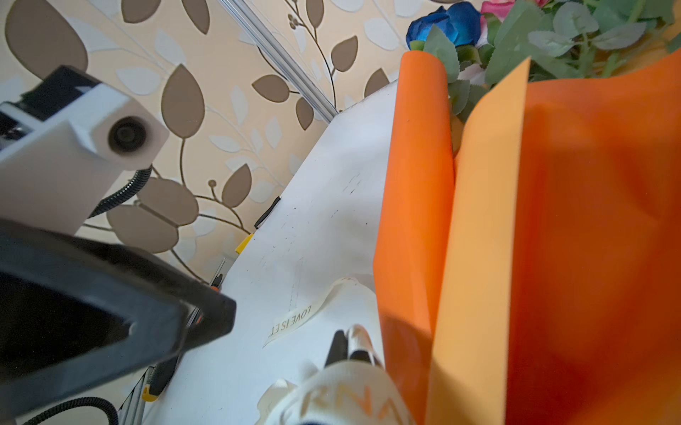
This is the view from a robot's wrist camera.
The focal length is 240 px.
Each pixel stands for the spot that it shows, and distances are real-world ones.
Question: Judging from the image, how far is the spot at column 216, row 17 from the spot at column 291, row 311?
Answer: From the spot at column 216, row 17 to the spot at column 291, row 311 it is 0.671 m.

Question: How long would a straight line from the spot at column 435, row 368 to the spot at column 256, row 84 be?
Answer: Measured point to point, the spot at column 435, row 368 and the spot at column 256, row 84 are 0.708 m apart.

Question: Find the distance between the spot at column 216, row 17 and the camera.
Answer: Looking through the camera, the spot at column 216, row 17 is about 0.574 m away.

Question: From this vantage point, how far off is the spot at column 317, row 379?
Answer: In camera coordinates, the spot at column 317, row 379 has a depth of 0.068 m.

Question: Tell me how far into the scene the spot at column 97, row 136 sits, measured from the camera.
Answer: The depth of the spot at column 97, row 136 is 0.087 m.

